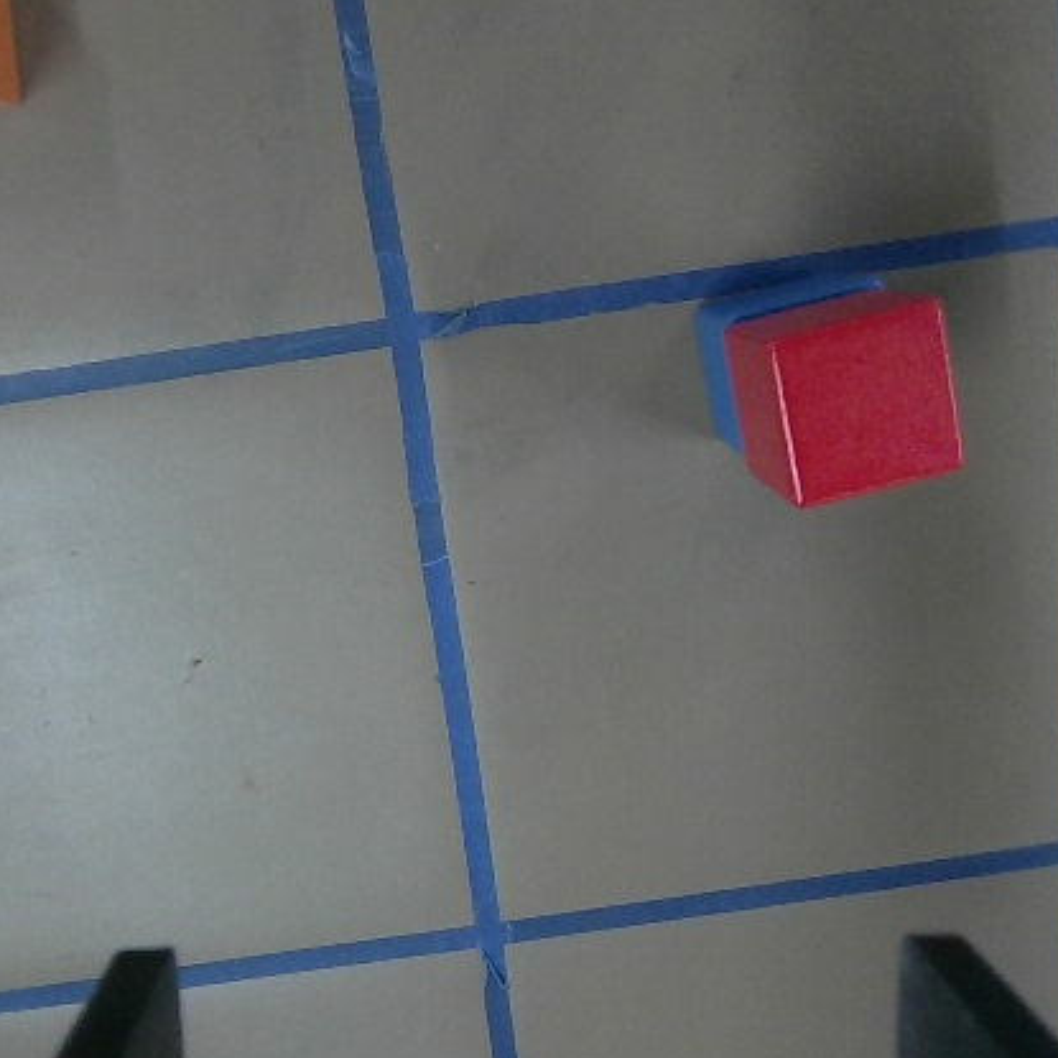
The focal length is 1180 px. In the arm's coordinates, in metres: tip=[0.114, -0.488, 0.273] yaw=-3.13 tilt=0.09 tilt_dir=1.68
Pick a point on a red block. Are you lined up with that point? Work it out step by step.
Red block: at (842, 381)
Spot straight below the gripper: (472, 564)
Error right in the picture ~ 0.101 m
Error up in the picture ~ 0.070 m
Picture right, in the arm's axes = (cos(yaw), sin(yaw)) = (cos(-3.13), sin(-3.13)) = (-1.000, -0.012)
Picture up, in the arm's axes = (-sin(yaw), cos(yaw)) = (0.012, -1.000)
Move = error right * picture right + error up * picture up = 0.101 * (-1.000, -0.012) + 0.070 * (0.012, -1.000) = (-0.100, -0.071) m
Target = tip + move = (0.114, -0.488) + (-0.100, -0.071) = (0.014, -0.559) m
Length of the move = sqrt((-0.100)**2 + (-0.071)**2) = 0.123 m
Lined up (within 0.02 m)? 0.123 >= 0.02, so no
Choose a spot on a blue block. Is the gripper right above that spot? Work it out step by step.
Blue block: at (720, 312)
Spot straight below the gripper: (472, 564)
Error right in the picture ~ 0.080 m
Error up in the picture ~ 0.090 m
Picture right, in the arm's axes = (cos(yaw), sin(yaw)) = (cos(-3.13), sin(-3.13)) = (-1.000, -0.012)
Picture up, in the arm's axes = (-sin(yaw), cos(yaw)) = (0.012, -1.000)
Move = error right * picture right + error up * picture up = 0.080 * (-1.000, -0.012) + 0.090 * (0.012, -1.000) = (-0.079, -0.091) m
Target = tip + move = (0.114, -0.488) + (-0.079, -0.091) = (0.035, -0.579) m
Length of the move = sqrt((-0.079)**2 + (-0.091)**2) = 0.121 m
Lined up (within 0.02 m)? 0.121 >= 0.02, so no
